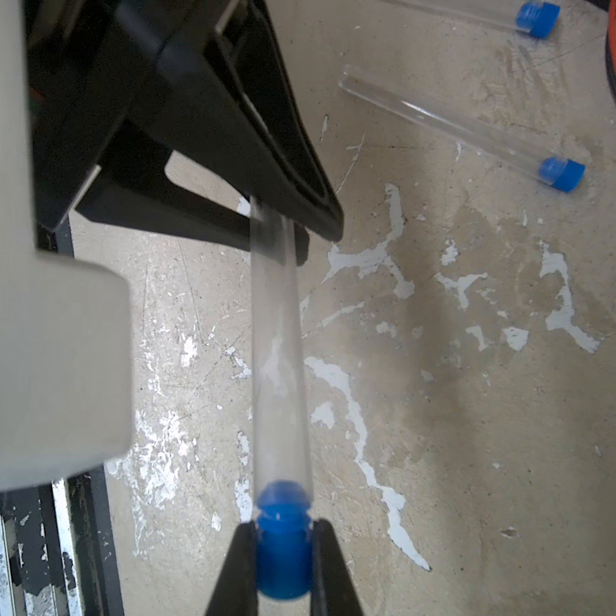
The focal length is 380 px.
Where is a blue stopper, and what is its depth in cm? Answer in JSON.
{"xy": [285, 548], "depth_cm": 8.5}
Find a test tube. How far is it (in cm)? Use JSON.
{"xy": [556, 170], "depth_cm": 22.6}
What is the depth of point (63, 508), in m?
0.26
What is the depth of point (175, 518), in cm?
24.8
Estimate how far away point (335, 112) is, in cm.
25.4
